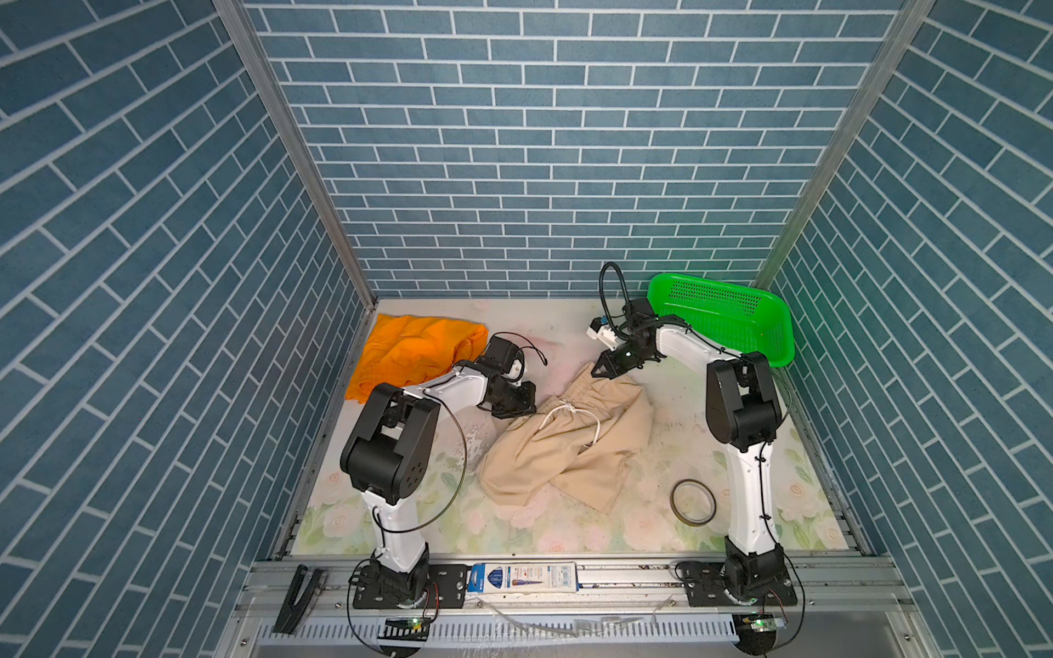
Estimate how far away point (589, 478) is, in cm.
88.0
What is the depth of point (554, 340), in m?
1.154
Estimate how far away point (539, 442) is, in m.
0.880
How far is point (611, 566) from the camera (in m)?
0.788
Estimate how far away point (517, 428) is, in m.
0.882
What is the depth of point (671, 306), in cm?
122.5
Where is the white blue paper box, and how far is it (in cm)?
(563, 577), 75.2 cm
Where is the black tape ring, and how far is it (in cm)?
(675, 513), 83.7 cm
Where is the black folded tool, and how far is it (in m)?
(291, 614), 0.701 m
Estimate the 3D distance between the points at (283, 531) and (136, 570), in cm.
32.5
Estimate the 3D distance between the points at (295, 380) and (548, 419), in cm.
57.9
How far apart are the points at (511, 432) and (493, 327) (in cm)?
38.8
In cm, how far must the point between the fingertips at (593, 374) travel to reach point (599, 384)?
3.2
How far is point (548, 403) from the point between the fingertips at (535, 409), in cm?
3.5
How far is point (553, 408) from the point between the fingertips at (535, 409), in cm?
5.2
